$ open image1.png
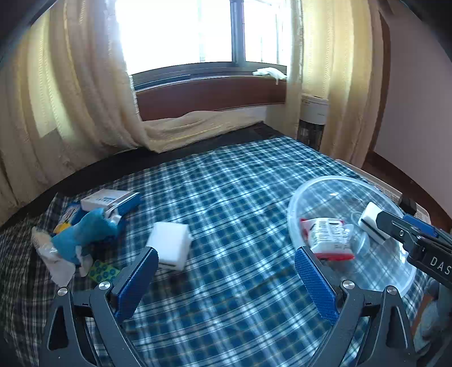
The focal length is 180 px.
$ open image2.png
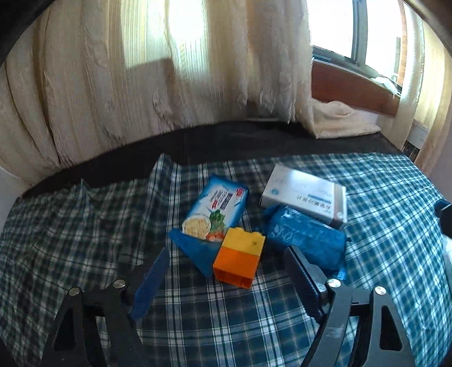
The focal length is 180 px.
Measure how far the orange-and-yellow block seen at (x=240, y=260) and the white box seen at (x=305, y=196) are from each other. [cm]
11.0 centimeters
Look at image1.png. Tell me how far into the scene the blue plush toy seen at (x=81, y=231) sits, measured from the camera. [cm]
16.6 centimeters
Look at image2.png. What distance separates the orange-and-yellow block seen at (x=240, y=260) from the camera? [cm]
12.4 centimeters
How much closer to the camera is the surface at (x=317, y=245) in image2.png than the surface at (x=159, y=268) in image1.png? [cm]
4.6 centimeters
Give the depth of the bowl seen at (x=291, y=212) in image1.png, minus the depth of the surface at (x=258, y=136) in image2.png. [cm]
-11.3 centimeters
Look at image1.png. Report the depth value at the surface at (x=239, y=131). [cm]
51.2 centimeters
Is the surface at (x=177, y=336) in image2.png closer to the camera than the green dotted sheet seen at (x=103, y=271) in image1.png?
yep
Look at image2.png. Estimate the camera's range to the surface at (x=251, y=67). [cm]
22.1 centimeters
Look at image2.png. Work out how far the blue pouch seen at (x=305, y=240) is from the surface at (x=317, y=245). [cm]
1.3 centimeters
